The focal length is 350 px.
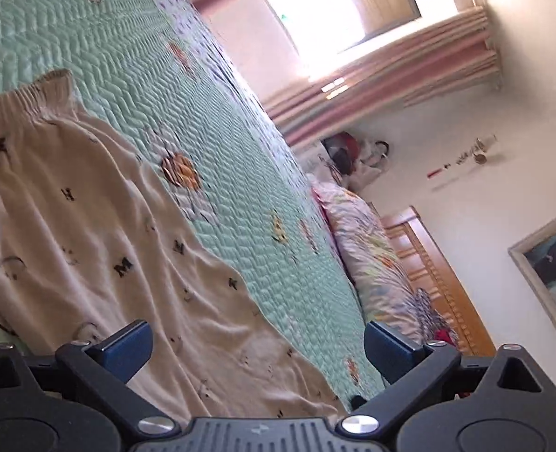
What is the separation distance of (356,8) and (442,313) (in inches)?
105.68

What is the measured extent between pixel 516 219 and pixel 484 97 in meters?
1.531

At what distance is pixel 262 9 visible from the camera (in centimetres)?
216.7

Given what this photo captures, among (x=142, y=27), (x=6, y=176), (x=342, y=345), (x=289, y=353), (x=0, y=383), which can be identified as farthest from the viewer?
(x=342, y=345)

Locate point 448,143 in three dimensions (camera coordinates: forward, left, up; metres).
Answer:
(2.601, -1.417, 0.693)

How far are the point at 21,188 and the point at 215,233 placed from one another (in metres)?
0.259

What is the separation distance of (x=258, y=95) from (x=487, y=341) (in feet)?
7.413

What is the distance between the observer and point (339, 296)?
1008mm

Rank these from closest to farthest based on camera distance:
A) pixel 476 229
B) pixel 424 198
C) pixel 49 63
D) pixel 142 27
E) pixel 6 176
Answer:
pixel 6 176, pixel 49 63, pixel 142 27, pixel 476 229, pixel 424 198

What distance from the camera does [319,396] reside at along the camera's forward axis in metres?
0.415

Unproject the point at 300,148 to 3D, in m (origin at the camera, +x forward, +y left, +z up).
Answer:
(2.682, -0.178, 0.608)

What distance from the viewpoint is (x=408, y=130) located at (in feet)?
9.426

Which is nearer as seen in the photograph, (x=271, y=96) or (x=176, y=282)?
(x=176, y=282)

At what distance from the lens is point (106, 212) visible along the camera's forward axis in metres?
0.197

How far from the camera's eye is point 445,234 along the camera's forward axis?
2.137 metres

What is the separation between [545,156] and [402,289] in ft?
5.943

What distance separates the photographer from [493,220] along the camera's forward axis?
1.988 metres

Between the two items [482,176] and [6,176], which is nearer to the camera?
[6,176]

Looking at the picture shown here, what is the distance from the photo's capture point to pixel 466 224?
6.849 feet

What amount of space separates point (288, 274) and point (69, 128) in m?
0.468

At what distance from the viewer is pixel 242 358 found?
0.288m

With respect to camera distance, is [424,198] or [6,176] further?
[424,198]

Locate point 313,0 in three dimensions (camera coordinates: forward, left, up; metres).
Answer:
(2.495, -0.327, 1.910)
